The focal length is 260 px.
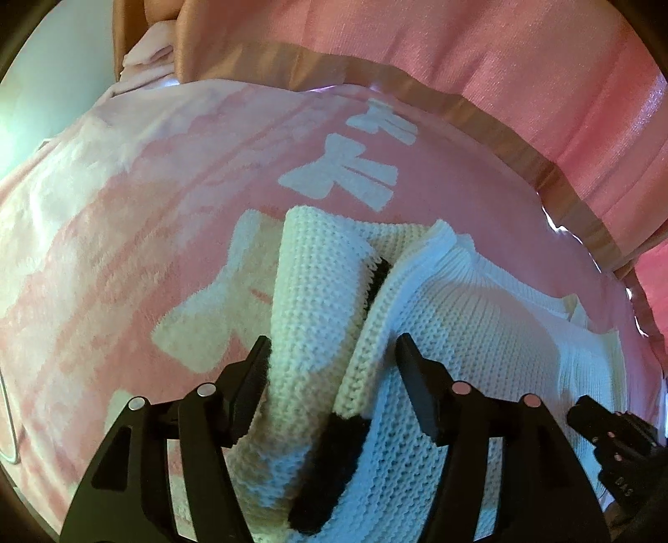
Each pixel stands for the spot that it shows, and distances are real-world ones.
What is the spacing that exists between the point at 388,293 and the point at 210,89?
0.315 metres

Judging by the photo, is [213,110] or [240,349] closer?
[240,349]

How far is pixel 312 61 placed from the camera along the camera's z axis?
0.793 feet

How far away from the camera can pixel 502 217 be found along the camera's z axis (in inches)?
10.32

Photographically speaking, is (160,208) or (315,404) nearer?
(315,404)

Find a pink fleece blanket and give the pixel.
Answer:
(104, 259)

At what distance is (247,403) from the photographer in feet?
0.252

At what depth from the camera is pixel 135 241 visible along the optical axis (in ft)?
0.438

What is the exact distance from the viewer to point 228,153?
0.193 m

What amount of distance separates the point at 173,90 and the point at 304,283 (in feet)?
1.072

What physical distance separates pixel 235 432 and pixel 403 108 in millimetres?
403

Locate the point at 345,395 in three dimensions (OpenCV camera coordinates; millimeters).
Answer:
(5, 50, 96)

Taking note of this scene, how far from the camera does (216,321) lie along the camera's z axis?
128 mm

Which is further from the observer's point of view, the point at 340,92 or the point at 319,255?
the point at 340,92

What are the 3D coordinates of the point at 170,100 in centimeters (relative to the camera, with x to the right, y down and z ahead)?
(-19.8, -21.1, 21.1)

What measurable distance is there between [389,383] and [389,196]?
161 millimetres

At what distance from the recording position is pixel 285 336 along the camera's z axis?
10.6 cm

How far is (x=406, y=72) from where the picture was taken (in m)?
0.248
